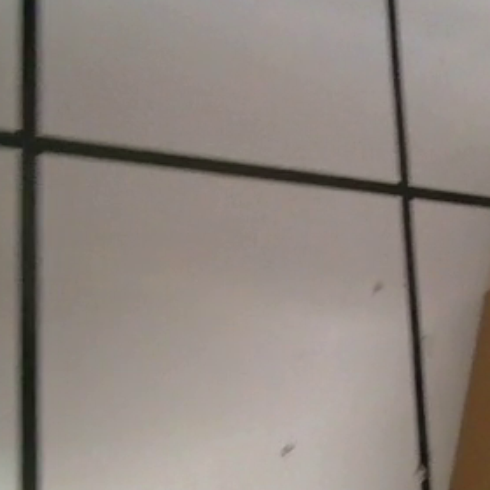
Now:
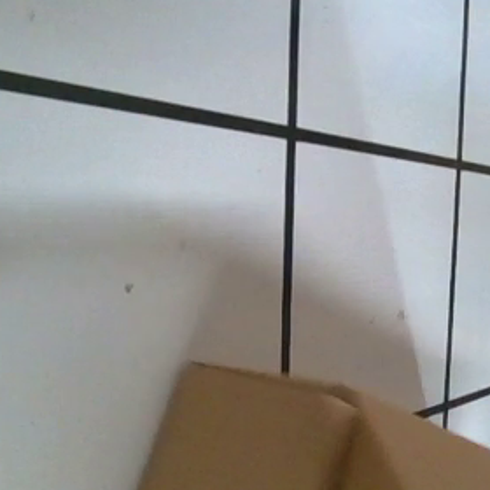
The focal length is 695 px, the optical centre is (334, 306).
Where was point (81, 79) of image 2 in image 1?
[486, 192]
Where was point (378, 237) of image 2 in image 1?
out of view
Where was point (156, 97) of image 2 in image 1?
out of view
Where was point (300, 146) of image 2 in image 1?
out of view
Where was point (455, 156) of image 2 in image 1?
out of view
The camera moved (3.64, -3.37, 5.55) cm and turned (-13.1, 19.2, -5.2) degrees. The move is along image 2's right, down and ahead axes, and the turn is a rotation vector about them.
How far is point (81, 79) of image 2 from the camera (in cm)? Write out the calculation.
Match in image 1: (486, 192)
Lens distortion: small
Corrected for the turn = (486, 192) rotated by (13.1, -19.2, 5.2) degrees = (270, 27)
Disparity in x = 270 - 81 = 189 px
Pixels from centre = 270 - 334 = -64 px
Depth = (focal length · move right - pixels from centre · move ahead) / disparity = (695 · 3.64 - (-64) · 5.55) / 189 = (2529.8 - (-355.2)) / 189 = 2885 / 189 = 15.3 cm
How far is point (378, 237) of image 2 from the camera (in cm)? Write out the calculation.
Match in image 1: out of view, so can't triangulate
Depth ≈ 24.2 cm
